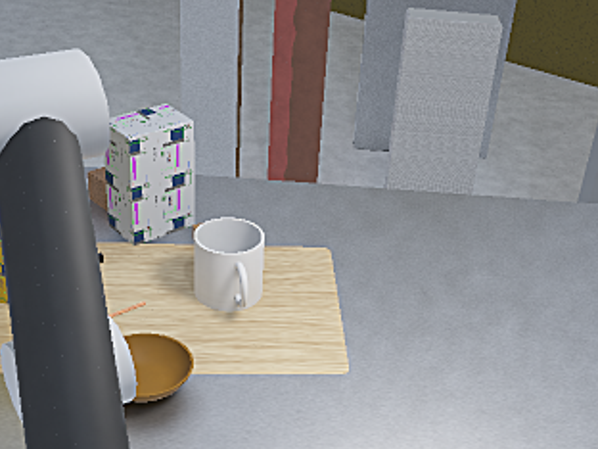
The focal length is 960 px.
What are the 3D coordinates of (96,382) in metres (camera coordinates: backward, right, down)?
(-0.640, -0.134, 0.105)

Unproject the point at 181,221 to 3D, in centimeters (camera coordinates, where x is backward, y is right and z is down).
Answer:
(-142.2, -17.1, -0.3)

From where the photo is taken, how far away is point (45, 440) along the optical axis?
61.7cm

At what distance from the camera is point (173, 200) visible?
139.5 centimetres

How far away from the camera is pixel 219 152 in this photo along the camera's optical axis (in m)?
2.774

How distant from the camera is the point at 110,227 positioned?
1425 millimetres

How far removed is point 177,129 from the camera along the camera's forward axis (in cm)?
134.5

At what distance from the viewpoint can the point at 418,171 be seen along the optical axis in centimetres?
253.8

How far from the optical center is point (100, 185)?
1450 mm

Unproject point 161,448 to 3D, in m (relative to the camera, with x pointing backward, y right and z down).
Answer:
(-1.041, -0.149, 0.243)

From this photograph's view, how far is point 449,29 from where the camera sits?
234.3 centimetres

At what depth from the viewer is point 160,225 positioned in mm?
1398
